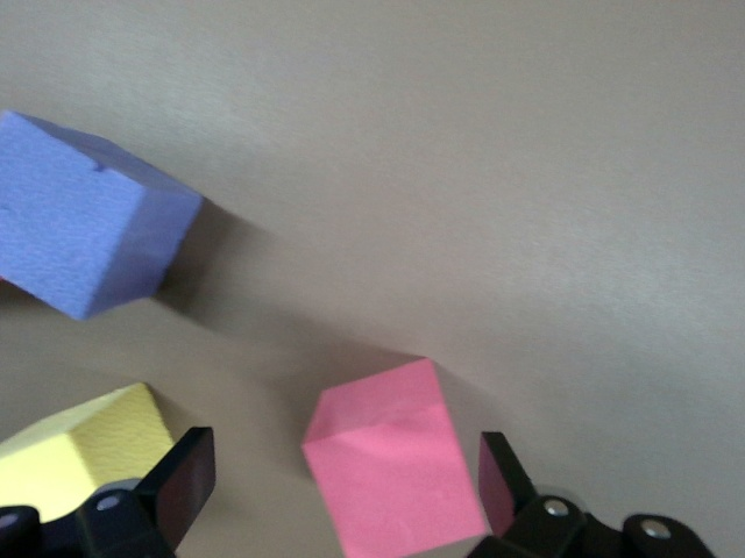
**Question:** Suppose a robot must pull the yellow block @ 70,459, not push it, so it lines up with the image centre. Which side of the yellow block @ 70,459 should the gripper hold, left or right?
A) left
B) right
**Answer:** B

**Question:** In the camera view, does sliding the red block @ 396,465 toward the yellow block @ 70,459 mean moving it left or right?
A) right
B) left
**Answer:** B

**Question:** A vertical partition drawn in the image halfway between the red block @ 396,465 and the purple block @ 87,221 splits the picture in two. Which part holds the red block @ 396,465: left or right?
A) left
B) right
**Answer:** B

**Question:** From the camera's view, does the purple block @ 87,221 add to the count of things on the gripper's left side?
A) yes
B) no
**Answer:** A

**Question:** If the image is covered over from the top downward, is the yellow block @ 70,459 hidden before the purple block @ 87,221?
A) yes
B) no
**Answer:** B

